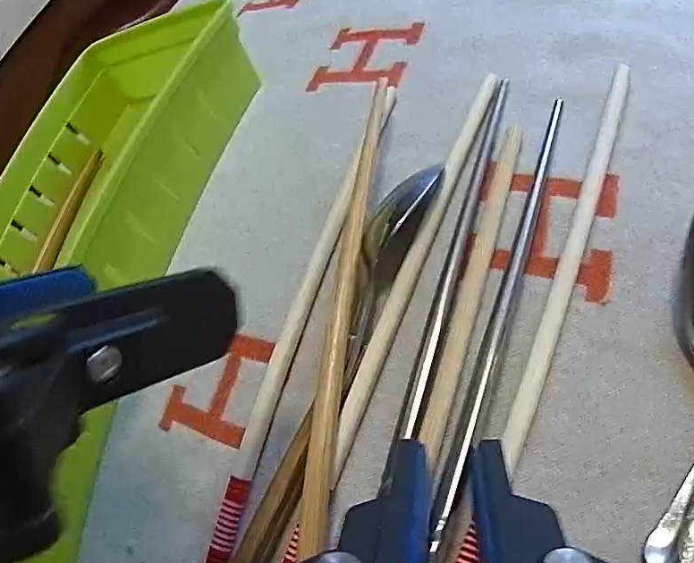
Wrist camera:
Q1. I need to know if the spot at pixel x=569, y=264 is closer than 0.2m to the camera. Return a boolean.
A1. True

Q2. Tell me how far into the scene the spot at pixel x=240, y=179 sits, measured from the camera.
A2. 22.3cm.

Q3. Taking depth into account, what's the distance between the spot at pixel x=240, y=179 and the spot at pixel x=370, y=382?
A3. 11.2cm.

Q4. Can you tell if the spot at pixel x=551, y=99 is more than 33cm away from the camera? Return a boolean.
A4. False

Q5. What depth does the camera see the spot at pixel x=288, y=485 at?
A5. 14.5cm.

